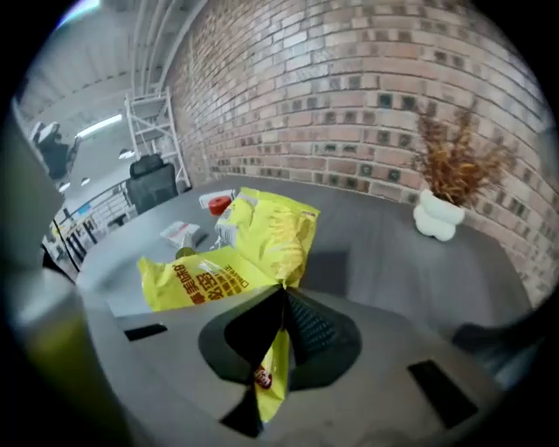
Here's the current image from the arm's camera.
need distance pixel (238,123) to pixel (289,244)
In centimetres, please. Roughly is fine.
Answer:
87cm.
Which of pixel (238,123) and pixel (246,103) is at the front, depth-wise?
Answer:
Pixel (246,103).
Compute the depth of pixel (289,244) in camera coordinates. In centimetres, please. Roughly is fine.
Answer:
12cm.
